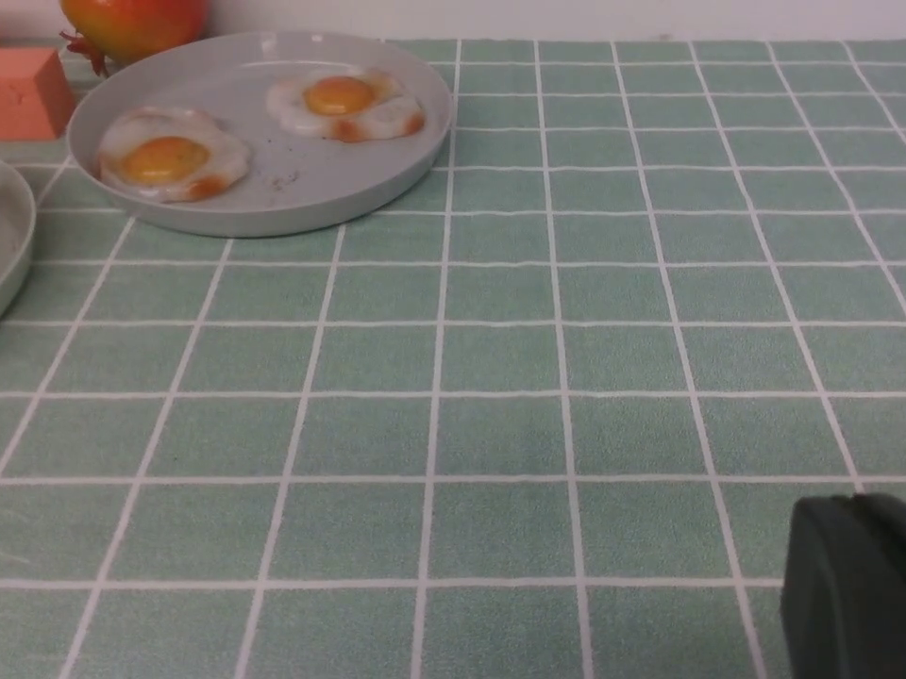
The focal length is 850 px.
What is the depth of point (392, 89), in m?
0.48
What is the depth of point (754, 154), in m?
0.45
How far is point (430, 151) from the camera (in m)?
0.41
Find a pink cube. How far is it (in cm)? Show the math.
Pixel: (18, 88)
Opposite edges: (17, 48), (19, 140)
Size in the image = sqrt((19 - 17)^2 + (140 - 48)^2) = 92 px
Actual size: about 4.6 cm
Distance from the camera = focal length * actual size / size in the image = 850 * 4.6 / 92 = 42.5 cm
